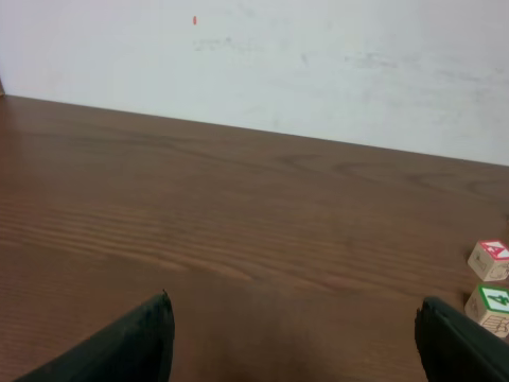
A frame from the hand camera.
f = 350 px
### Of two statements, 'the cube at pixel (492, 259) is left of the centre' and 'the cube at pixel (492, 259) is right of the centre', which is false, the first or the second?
The first

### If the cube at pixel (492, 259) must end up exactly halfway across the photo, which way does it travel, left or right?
Left

